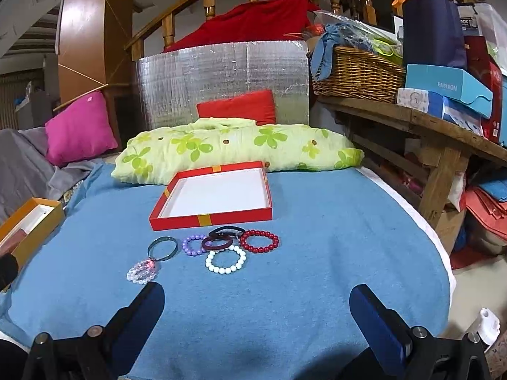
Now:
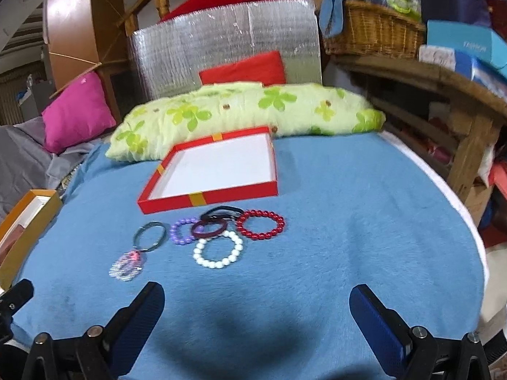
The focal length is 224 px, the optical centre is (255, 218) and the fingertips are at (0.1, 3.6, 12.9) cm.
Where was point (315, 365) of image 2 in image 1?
[307, 350]
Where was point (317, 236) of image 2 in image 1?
[305, 250]
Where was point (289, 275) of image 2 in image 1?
[283, 278]
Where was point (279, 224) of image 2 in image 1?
[275, 241]
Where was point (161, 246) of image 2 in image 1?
[174, 256]
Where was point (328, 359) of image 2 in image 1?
[318, 344]
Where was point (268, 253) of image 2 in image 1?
[267, 262]
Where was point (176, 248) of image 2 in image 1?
[189, 258]
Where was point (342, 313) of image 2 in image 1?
[326, 306]
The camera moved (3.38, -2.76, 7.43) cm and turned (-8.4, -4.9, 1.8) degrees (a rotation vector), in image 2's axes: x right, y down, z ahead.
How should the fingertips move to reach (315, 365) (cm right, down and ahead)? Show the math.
Same point in image 1: (307, 350)
Lens distortion: too large to triangulate
Estimated depth ≈ 18.8 cm
Right of the camera ≈ 6.2 cm
Down from the camera ≈ 15.1 cm
Offset = (right, down, depth) - fingertips = (6.2, 15.1, 18.8) - (0.1, 3.6, 12.9) = (6.1, 11.5, 5.9) cm
Between the fingers? no
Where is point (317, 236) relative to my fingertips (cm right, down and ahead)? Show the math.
Same point in image 1: (305, 250)
Lens distortion: small
With the camera's turn undone = (305, 250) rotated by (8.4, 4.9, -1.8) degrees = (325, 215)
Parallax in y = 215 - 236 = -21 px
Pixels from centre = 215 - 218 = -3 px
Depth = (focal length × move down - pixels from centre × move ahead) / parallax = (224 × (-2.76) - (-3) × 7.43) / (-21) = (-618.24 - (-22.29)) / (-21) = -595.95 / (-21) = 28.4 cm
Right of the camera ≈ 8.2 cm
Down from the camera ≈ 2.3 cm
Offset = (right, down, depth) - fingertips = (8.2, 2.3, 28.4) - (0.1, 3.6, 12.9) = (8.1, -1.3, 15.5) cm
Between the fingers? no
